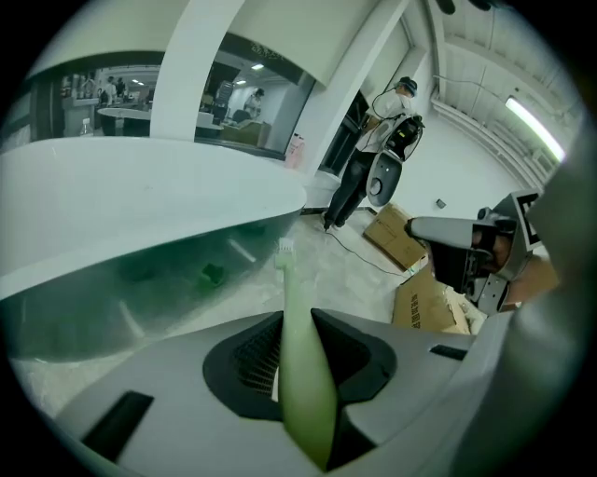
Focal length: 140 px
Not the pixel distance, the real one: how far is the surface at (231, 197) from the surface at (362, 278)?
1.132 m

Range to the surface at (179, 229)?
0.154 m

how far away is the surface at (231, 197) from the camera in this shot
0.661 m

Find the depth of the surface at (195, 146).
0.462 m

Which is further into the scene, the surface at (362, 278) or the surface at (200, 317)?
the surface at (362, 278)

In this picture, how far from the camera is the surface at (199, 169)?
0.521 m

